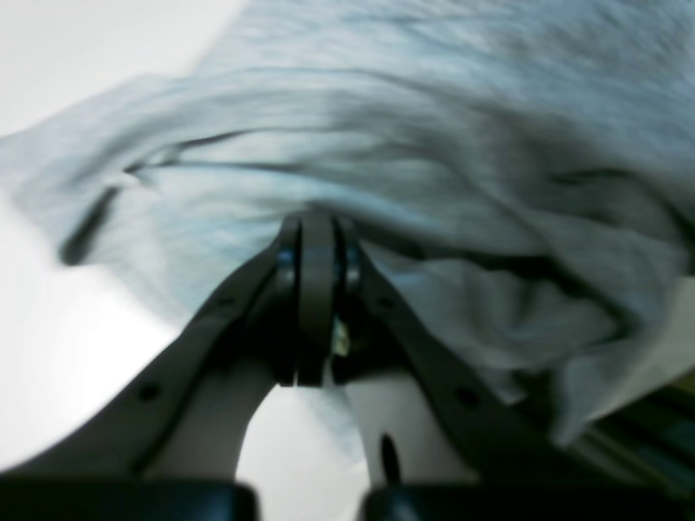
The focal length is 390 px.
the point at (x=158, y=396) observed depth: 6.0 cm
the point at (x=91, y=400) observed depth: 17.7 cm
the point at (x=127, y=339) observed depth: 17.6 cm
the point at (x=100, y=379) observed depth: 17.7 cm
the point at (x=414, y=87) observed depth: 15.4 cm
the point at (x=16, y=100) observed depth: 16.3 cm
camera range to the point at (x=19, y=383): 17.3 cm
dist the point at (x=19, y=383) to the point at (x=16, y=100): 13.0 cm
